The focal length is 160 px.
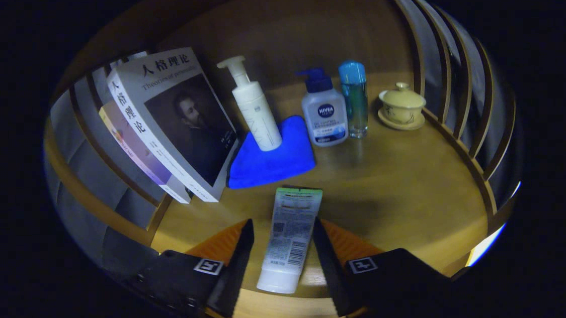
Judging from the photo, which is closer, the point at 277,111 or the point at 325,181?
the point at 325,181

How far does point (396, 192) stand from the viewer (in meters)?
0.162

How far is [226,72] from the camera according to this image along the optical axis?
0.897ft

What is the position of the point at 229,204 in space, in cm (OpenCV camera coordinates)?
(-8.2, 7.9, 23.2)

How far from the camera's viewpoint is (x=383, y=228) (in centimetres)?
13.7

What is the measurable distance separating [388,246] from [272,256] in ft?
0.395

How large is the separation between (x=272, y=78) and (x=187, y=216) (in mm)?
327

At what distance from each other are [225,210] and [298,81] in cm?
28.7

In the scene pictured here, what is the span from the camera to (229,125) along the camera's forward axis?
0.309 metres

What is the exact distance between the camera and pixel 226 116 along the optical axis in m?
0.306

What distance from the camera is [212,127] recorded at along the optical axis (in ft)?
0.840

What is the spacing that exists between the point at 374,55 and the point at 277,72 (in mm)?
192

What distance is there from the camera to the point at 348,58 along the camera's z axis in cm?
22.7

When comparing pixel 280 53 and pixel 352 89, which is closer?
pixel 352 89

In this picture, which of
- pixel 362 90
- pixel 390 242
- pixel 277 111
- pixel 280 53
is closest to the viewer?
pixel 390 242

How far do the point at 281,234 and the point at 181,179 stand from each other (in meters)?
0.160

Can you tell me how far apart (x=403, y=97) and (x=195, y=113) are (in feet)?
1.077

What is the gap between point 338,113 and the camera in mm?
215

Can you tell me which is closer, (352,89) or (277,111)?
(352,89)

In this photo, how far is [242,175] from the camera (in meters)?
0.246

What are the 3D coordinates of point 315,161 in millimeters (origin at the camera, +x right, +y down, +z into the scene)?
(50, 4, 248)

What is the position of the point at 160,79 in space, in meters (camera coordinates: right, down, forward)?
(-0.163, -0.120, 0.146)

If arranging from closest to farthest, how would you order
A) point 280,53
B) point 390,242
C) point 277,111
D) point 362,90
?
point 390,242, point 362,90, point 280,53, point 277,111
